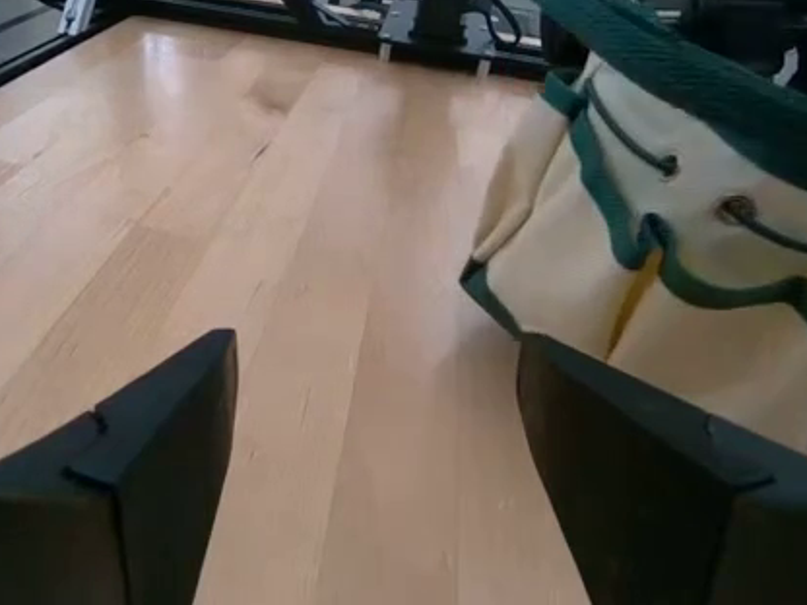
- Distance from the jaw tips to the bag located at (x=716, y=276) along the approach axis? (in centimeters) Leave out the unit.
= 7.9
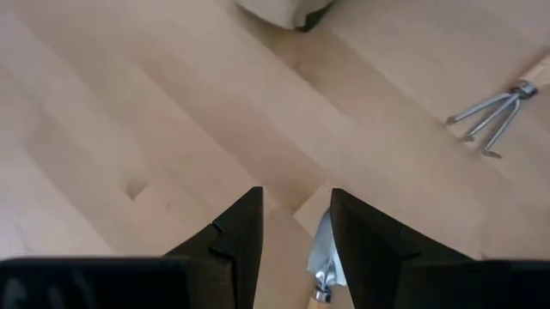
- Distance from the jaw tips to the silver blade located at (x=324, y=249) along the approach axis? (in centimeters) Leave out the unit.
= 9.1
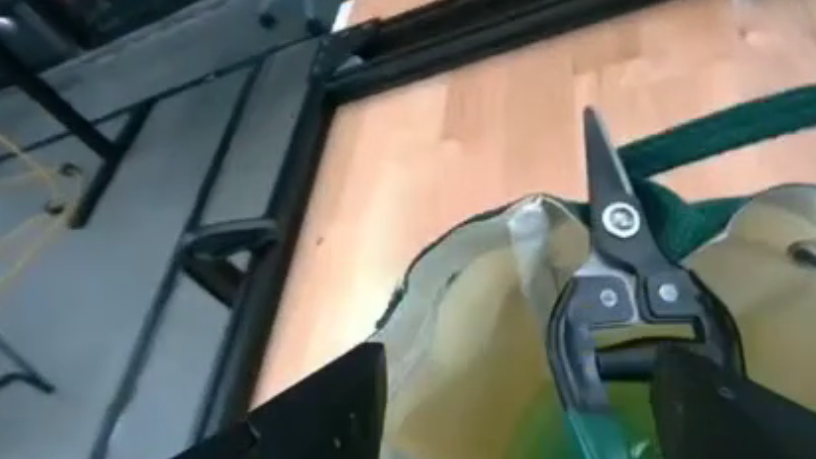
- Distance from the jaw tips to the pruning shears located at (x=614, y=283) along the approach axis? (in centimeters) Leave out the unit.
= 3.8
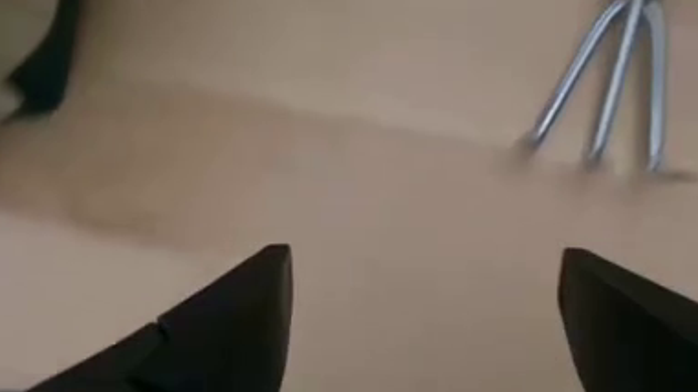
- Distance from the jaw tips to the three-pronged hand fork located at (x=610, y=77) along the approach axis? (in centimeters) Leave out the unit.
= 7.2
